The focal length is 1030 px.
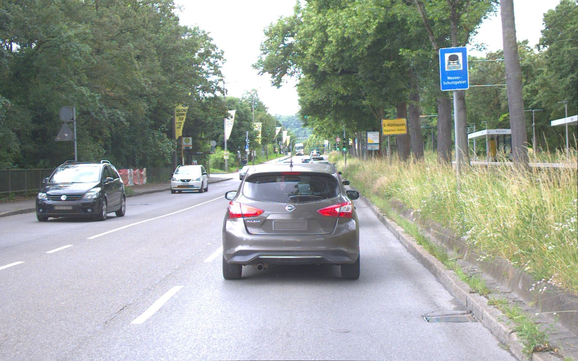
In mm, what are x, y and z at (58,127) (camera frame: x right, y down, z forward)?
(-10562, -2255, 47611)

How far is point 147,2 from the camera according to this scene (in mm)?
69106

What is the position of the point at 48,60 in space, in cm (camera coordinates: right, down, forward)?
(-950, -464, 4118)

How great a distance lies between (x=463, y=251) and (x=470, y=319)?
4797 millimetres

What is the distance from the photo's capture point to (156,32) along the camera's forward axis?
59656 millimetres

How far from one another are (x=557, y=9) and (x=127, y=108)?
3597cm

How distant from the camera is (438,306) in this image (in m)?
11.0

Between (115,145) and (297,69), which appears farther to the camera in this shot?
(115,145)

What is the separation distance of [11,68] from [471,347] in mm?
31687

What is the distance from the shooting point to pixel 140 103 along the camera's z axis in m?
52.1

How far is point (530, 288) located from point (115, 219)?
61.2 feet

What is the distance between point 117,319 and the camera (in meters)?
10.2

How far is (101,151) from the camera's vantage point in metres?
50.3

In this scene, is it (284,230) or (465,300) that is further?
(284,230)

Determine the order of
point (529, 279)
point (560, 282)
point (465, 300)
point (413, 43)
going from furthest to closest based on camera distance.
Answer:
point (413, 43) > point (465, 300) > point (529, 279) > point (560, 282)

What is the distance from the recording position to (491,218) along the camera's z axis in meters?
12.6

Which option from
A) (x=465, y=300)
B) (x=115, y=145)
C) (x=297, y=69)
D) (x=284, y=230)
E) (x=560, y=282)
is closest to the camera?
(x=560, y=282)

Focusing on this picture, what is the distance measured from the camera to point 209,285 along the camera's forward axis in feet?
42.7

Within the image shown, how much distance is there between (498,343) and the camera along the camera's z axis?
8.85 meters

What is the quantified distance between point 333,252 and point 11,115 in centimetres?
2627

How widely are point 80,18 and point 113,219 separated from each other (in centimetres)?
2410

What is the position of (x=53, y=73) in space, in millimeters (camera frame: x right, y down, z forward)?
(-9273, -4074, 40993)
